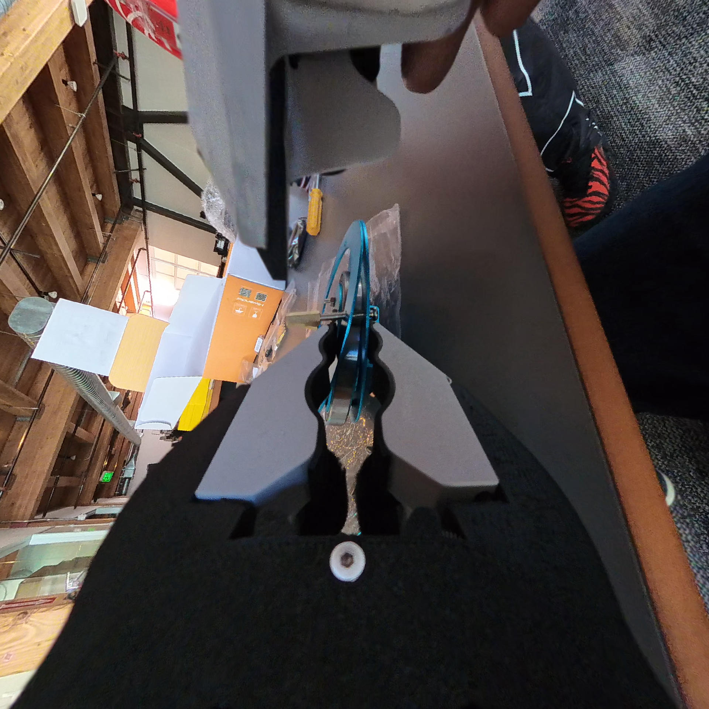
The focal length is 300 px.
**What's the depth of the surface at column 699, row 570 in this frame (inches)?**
about 21.4 in

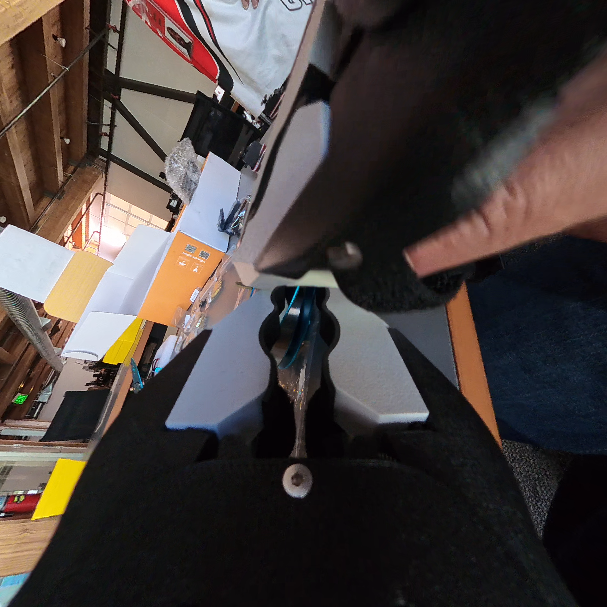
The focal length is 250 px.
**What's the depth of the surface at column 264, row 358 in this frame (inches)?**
about 3.2 in

